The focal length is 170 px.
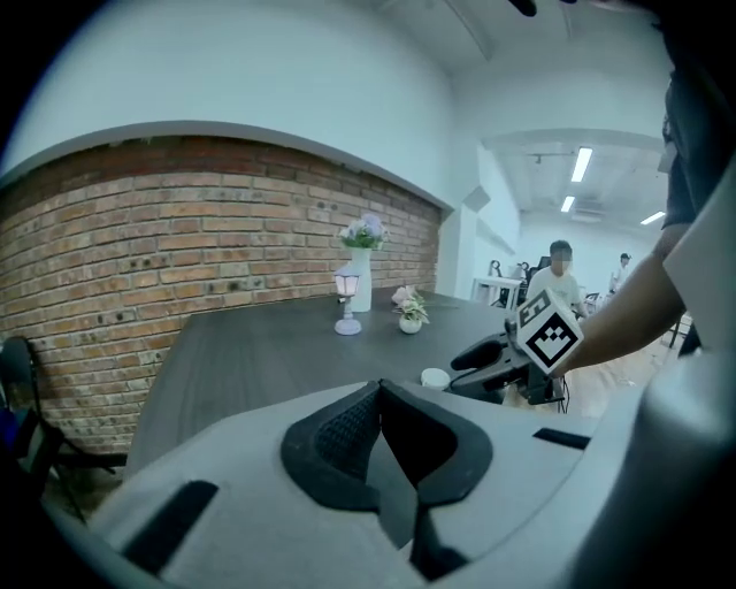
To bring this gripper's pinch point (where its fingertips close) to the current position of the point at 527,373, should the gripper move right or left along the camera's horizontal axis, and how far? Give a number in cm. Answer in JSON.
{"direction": "right", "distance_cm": 18.8}

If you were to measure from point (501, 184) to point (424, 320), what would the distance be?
3.450m

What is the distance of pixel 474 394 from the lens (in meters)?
0.218

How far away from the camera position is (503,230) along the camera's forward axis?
8.435 ft

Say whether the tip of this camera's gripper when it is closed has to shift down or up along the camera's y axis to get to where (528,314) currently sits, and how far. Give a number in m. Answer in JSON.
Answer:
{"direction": "up", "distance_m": 0.027}

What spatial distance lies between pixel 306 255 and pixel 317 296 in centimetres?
20.2

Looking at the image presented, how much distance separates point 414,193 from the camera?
1.138m

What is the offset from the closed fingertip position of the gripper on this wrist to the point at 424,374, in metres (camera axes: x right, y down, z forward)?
(0.085, 0.088, 0.177)

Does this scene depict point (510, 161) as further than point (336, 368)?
Yes

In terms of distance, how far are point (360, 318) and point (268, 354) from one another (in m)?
0.314

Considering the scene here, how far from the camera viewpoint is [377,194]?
0.943 meters

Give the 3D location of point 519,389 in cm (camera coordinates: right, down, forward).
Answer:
(20.8, 13.4, 18.5)

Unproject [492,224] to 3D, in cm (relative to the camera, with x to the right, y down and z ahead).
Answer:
(170.3, -100.3, 208.1)

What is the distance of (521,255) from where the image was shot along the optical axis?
3.774 metres

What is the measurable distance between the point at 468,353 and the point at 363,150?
0.908 m

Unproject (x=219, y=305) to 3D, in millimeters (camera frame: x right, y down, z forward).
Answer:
(-601, 39, 550)

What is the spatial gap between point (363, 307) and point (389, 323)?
14.2 centimetres

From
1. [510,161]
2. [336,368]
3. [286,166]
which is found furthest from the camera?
[510,161]

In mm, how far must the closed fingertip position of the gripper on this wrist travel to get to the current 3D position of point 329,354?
279

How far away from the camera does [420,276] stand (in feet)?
4.512

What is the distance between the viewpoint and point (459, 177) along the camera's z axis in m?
1.209

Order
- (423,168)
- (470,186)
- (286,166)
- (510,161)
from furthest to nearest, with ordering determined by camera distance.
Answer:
1. (510,161)
2. (470,186)
3. (423,168)
4. (286,166)

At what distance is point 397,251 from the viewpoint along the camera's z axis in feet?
3.755

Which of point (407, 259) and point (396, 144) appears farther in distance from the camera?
point (407, 259)

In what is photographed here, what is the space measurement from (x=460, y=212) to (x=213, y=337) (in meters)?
1.697

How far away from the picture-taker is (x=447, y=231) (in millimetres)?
1400
